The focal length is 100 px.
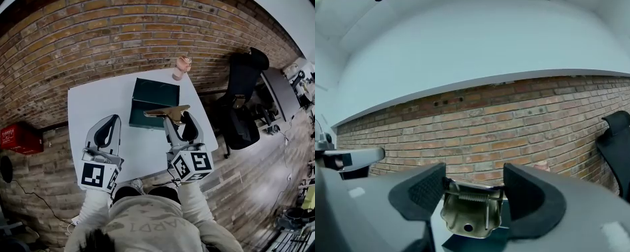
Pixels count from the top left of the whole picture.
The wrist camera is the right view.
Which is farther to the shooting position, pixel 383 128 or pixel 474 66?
pixel 383 128

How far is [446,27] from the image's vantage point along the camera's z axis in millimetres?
673

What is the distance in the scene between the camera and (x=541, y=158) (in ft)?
1.899

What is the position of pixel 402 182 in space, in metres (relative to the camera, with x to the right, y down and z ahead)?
(-0.041, 0.034, 0.049)

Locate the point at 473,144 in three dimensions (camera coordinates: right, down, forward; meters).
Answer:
(0.006, 0.119, 0.653)

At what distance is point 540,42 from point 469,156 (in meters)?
1.010

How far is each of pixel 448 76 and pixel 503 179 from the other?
29.22 inches

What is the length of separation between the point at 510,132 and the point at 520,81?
38.3 cm

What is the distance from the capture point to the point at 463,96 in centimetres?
70.2

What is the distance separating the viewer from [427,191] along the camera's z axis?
6.7cm

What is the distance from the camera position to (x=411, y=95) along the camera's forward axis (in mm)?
633

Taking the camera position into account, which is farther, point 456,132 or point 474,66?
point 456,132

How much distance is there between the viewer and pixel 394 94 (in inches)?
25.29

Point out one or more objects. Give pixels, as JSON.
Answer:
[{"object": "green box", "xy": [471, 247]}]

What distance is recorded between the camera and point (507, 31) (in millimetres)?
578

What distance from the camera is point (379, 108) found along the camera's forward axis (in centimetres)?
74.0

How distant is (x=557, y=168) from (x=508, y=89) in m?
0.660

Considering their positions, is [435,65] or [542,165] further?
[435,65]
